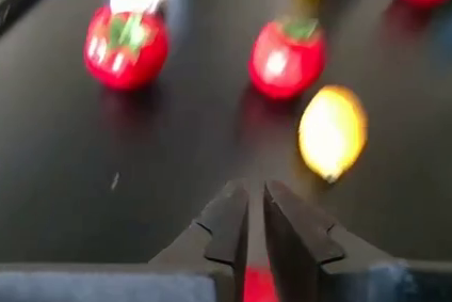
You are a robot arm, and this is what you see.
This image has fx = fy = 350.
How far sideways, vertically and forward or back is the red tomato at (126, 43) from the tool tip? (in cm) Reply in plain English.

In the end effector's own frame, reaching the red tomato at (126, 43) takes a move of 9.2 cm to the left, 3.1 cm up and 19.0 cm forward.

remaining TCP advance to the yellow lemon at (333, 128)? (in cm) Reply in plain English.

The axial distance from the jaws to the yellow lemon at (333, 128) is 16.3 cm.

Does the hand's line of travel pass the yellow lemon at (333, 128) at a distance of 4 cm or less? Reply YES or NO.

NO

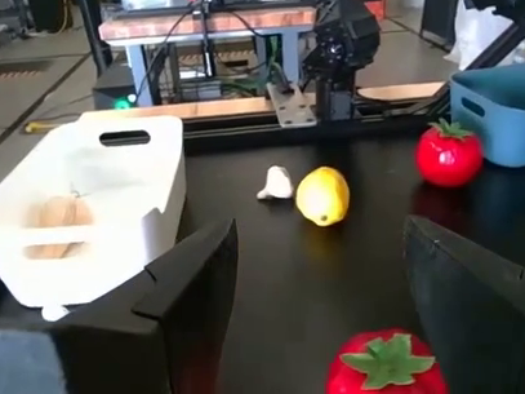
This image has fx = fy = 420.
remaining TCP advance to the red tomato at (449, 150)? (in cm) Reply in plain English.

The axial distance from the jaws to the red tomato at (449, 150) is 31.8 cm.

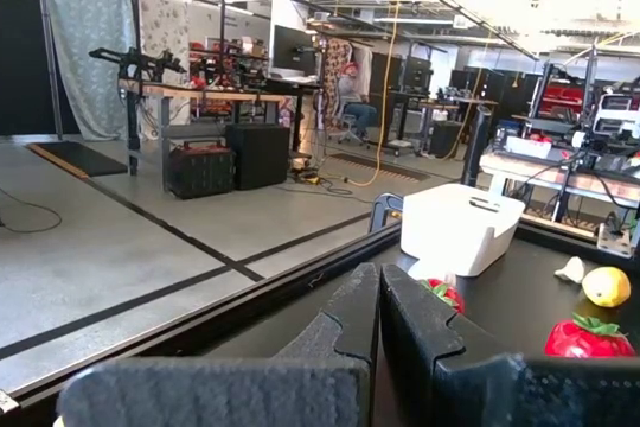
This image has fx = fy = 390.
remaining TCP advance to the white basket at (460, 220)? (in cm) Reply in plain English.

The axial distance from the jaws to the white basket at (460, 220) is 39.5 cm.

